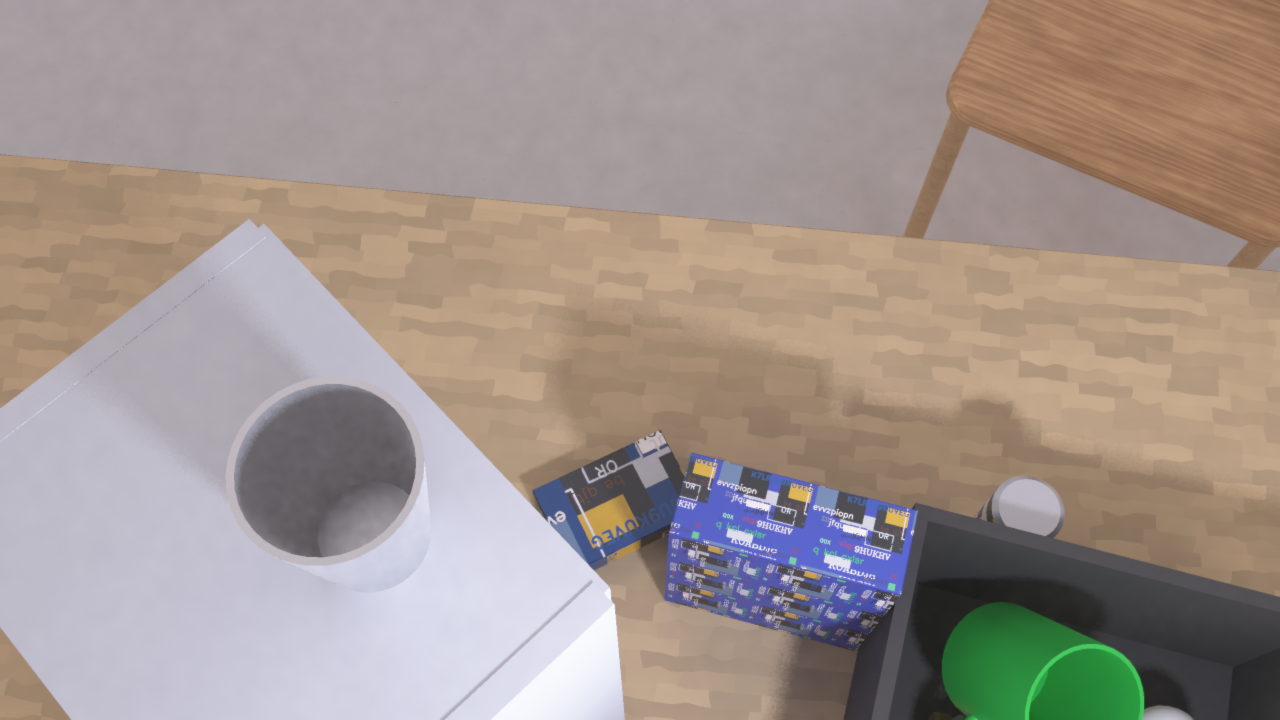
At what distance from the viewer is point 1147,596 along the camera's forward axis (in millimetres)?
967

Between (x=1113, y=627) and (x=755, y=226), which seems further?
(x=755, y=226)

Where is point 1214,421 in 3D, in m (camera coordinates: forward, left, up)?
(1.153, -0.491, -0.053)

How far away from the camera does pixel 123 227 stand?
4.019 feet

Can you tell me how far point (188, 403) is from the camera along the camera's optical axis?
0.588 meters

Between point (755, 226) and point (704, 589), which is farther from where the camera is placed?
point (755, 226)

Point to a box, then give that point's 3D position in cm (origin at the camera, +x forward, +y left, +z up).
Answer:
(615, 501), at (109.7, 2.0, -11.5)

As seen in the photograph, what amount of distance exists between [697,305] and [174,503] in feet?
2.231

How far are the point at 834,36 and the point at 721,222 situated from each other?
1.071 metres

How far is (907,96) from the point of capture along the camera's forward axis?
7.042 feet

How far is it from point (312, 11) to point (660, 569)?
1442 mm

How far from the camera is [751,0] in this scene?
221.7 cm

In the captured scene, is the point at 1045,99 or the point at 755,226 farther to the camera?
the point at 1045,99

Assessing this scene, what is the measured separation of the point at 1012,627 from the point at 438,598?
0.523 metres

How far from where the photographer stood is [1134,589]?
96.0 centimetres

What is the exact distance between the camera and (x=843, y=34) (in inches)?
86.27

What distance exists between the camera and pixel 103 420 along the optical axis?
58.5cm

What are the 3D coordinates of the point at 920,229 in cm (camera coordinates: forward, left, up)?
(188.6, -39.2, 18.2)
